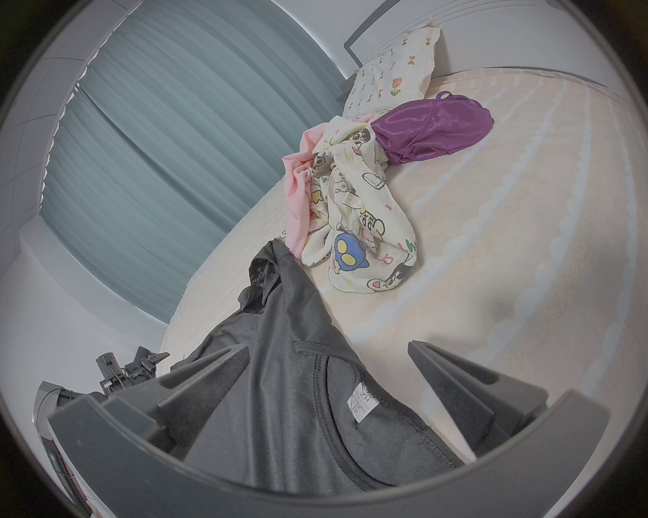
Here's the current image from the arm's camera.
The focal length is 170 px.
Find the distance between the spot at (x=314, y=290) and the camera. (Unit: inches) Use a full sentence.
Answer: Measured from the camera, the spot at (x=314, y=290) is 8.3 in away.
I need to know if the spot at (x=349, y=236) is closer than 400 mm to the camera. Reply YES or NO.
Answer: YES
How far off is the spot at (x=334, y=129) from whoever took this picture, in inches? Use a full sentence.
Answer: The spot at (x=334, y=129) lies at roughly 8.4 in from the camera.
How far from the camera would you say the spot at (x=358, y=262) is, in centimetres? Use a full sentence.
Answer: The spot at (x=358, y=262) is at a depth of 16.8 cm.
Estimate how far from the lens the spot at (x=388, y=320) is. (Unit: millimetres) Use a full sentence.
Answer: The camera is separated from the spot at (x=388, y=320) by 141 mm.
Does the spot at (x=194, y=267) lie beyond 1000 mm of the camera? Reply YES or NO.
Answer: YES
